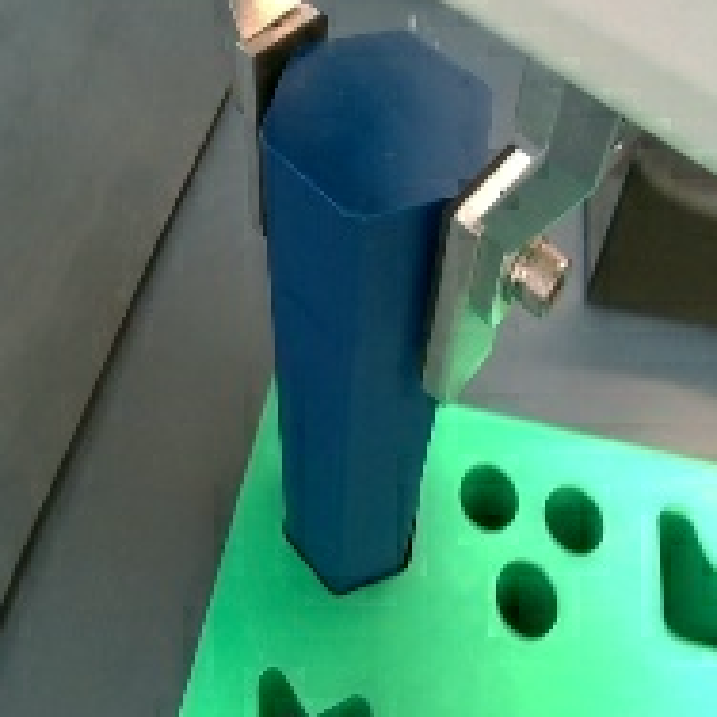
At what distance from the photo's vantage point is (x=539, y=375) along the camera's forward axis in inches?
12.54

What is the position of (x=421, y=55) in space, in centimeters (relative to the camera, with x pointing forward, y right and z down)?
(13.6, 1.4, -5.0)

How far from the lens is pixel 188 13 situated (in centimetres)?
42.6

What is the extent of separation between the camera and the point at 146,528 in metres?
0.278

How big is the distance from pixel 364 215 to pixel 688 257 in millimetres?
256

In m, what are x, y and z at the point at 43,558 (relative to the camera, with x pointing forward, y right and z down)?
(0.270, -0.149, 0.071)

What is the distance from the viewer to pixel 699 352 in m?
0.326

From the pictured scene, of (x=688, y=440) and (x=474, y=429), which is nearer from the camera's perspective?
(x=474, y=429)

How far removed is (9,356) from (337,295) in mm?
221

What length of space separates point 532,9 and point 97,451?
28.0 centimetres

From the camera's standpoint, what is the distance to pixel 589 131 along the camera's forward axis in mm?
103

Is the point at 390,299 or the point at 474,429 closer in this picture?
the point at 390,299

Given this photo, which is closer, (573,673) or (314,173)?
(314,173)

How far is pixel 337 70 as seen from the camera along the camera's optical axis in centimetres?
13.2

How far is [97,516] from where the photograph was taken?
28.0cm

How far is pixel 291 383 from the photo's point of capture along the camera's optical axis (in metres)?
0.159

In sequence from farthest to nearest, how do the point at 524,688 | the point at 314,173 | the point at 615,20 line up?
the point at 524,688 > the point at 314,173 > the point at 615,20

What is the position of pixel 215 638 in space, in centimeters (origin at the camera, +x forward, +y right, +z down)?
(20.5, -5.1, 7.4)

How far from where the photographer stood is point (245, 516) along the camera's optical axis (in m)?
0.228

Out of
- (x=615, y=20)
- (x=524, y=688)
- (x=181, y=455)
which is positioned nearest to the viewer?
(x=615, y=20)

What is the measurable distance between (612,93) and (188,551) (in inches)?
9.64

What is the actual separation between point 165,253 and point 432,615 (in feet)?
0.789

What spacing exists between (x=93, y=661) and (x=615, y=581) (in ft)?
0.701
